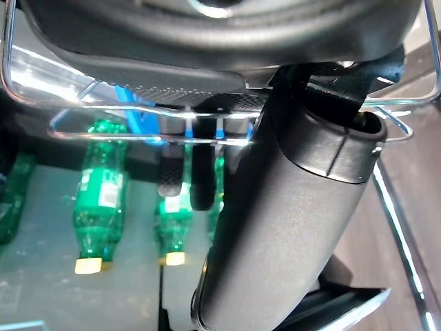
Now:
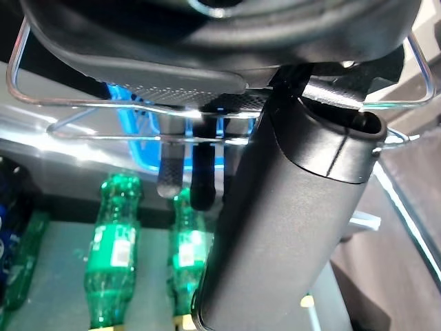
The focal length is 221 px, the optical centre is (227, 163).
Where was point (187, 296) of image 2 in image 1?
[170, 239]
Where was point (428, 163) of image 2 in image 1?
[413, 139]
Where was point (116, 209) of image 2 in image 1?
[103, 155]
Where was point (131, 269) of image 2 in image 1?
[119, 211]
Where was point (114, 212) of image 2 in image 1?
[101, 157]
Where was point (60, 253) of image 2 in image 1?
[48, 196]
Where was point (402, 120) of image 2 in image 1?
[396, 94]
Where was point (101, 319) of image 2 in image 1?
[90, 251]
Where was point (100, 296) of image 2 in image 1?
[88, 231]
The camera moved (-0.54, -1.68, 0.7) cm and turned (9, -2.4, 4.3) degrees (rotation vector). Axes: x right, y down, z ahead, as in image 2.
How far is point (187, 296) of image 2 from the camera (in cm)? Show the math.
In image 1: (170, 239)
Lens distortion: small
Without the rotation = (170, 239) rotated by (-9, 2.4, -4.3) degrees = (184, 283)
Shift in y = 283 − 296 = -13 px
Pixels from centre = 283 − 163 = 120 px
Depth = (focal length × move down − pixels from centre × move ahead) ÷ shift = (221 × (-1.68) − 120 × 0.7) ÷ (-13) = (-371.28 − 84) ÷ (-13) = -455.28 ÷ (-13) = 35.0 cm
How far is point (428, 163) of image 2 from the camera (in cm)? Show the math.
In image 1: (413, 139)
Lens distortion: small
Without the rotation = (413, 139) rotated by (-9, 2.4, -4.3) degrees = (426, 159)
Shift in y = 159 − 163 = -4 px, too small to triangulate
Depth ≈ 95.4 cm
